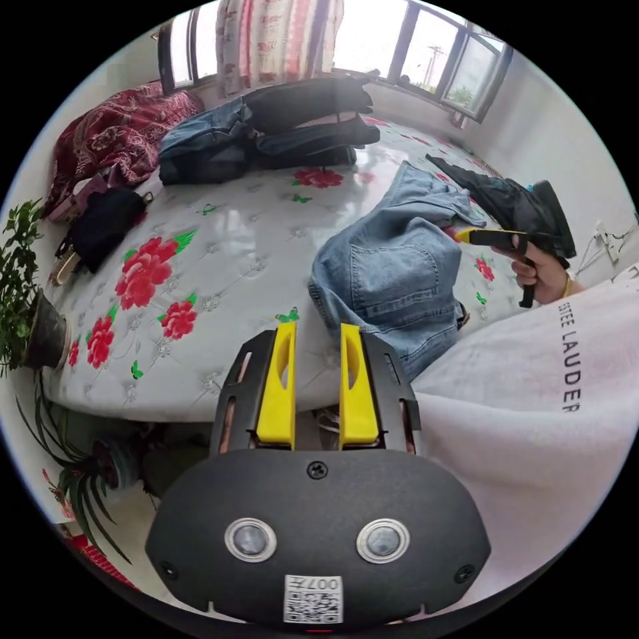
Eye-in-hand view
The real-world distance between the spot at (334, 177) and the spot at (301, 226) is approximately 0.28 m.
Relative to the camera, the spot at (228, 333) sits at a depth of 0.29 m.
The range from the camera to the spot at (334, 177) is 0.48 m.
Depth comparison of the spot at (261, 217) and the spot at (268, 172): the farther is the spot at (268, 172).
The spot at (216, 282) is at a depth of 0.32 m.
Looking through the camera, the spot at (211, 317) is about 0.29 m away.
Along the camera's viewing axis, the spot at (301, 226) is 0.38 m out.
